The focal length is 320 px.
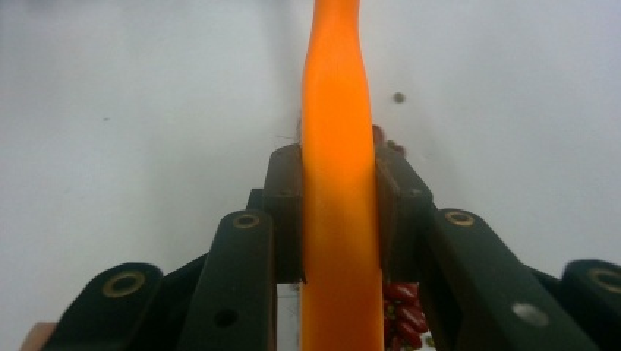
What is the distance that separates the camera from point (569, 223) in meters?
0.144

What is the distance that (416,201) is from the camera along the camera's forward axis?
0.251 ft

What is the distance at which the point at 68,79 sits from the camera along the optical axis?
0.191 meters

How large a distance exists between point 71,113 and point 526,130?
0.819 ft

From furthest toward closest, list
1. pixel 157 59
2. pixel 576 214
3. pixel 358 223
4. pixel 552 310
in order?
pixel 157 59, pixel 576 214, pixel 358 223, pixel 552 310

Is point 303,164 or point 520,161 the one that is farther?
point 520,161

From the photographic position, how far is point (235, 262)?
0.061m

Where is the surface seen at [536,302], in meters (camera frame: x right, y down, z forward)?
(0.037, 0.020, 0.051)

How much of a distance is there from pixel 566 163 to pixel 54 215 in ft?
0.853

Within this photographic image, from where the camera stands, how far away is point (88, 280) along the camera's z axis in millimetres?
155

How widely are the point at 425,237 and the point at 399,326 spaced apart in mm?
74

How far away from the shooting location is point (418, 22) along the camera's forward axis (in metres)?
0.181

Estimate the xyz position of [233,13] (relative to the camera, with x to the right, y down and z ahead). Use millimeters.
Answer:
(-46, -100, 195)

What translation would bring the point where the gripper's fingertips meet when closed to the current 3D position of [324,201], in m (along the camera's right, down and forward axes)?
(-0.005, -0.001, -0.023)

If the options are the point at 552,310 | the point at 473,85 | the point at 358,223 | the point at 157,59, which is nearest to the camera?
the point at 552,310

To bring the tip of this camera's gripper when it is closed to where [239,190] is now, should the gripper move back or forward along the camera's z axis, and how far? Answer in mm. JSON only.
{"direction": "forward", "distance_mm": 50}

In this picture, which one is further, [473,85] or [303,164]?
[473,85]

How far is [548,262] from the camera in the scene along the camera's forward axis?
0.140m

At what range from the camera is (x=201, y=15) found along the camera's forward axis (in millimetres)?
197

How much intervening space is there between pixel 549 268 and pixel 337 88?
12.8 cm

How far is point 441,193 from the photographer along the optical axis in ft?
0.501

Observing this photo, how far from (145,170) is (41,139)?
68 millimetres

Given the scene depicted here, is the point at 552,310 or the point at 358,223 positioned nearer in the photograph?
the point at 552,310

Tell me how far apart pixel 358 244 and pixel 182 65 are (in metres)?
0.158

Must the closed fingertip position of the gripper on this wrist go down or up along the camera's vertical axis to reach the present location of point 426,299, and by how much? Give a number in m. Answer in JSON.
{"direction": "down", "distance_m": 0.021}

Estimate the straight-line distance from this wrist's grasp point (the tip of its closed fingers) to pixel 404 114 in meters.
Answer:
0.079

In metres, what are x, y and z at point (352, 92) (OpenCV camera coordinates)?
(0.012, -0.024, 0.090)
